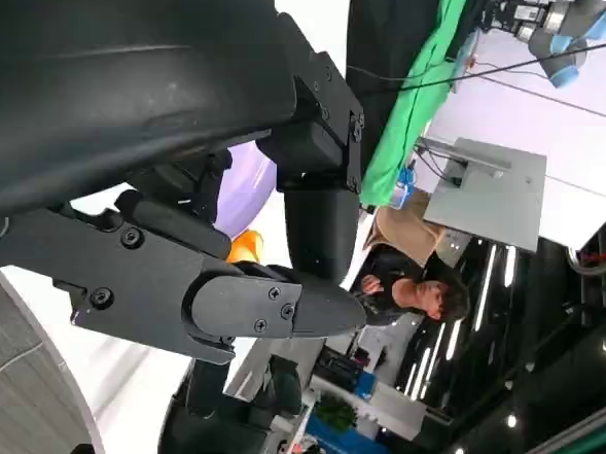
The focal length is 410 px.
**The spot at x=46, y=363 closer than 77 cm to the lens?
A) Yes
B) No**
B)

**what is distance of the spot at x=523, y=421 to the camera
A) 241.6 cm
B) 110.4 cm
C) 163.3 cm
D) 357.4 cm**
D)

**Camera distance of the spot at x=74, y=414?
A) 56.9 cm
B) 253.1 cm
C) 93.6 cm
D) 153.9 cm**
D)

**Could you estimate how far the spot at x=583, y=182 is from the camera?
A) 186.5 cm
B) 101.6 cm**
A)

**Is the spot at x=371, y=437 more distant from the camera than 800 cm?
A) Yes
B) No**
B)

